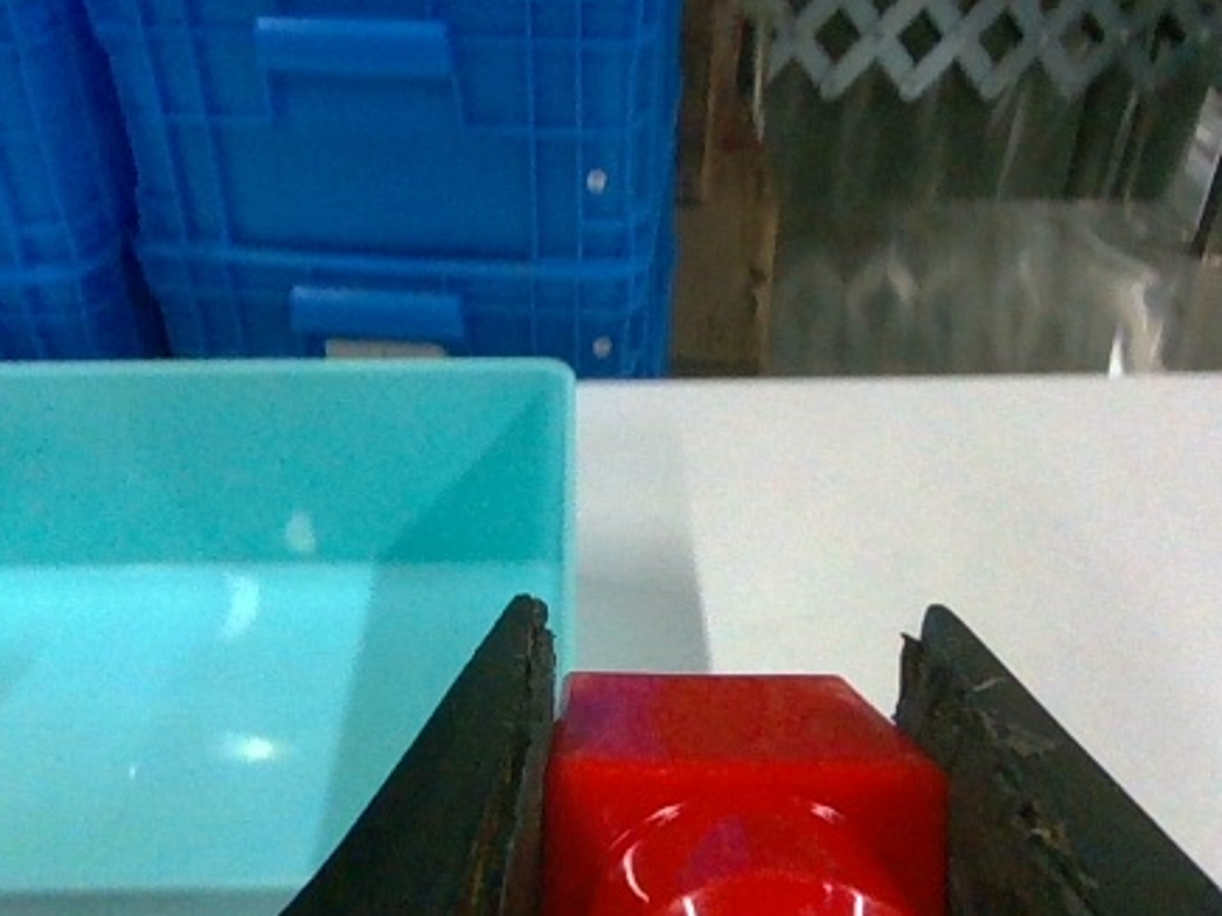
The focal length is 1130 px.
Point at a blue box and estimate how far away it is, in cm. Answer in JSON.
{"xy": [172, 599], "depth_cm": 48.6}
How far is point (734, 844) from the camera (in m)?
0.077
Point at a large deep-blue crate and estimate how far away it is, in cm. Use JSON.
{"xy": [383, 116], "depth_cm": 63.0}
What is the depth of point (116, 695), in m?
0.440
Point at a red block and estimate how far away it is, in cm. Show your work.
Position in the image: (745, 830)
Edge pixels: (546, 858), (945, 858)
Size in pixels = 945 - 546 = 399 px
Real size ≈ 3.0 cm
Distance = focal length · real size / size in pixels = 1130 · 3.0 / 399 = 8.5 cm
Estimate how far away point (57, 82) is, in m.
0.621
